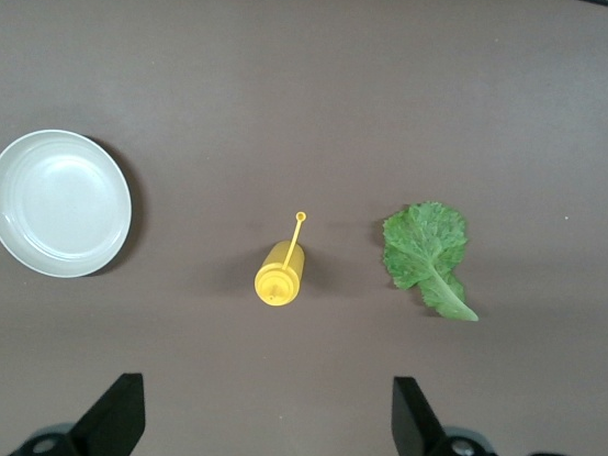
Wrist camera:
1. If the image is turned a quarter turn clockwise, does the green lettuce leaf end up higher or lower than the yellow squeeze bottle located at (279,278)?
lower
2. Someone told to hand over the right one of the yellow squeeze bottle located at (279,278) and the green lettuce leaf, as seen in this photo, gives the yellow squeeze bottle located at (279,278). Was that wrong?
yes
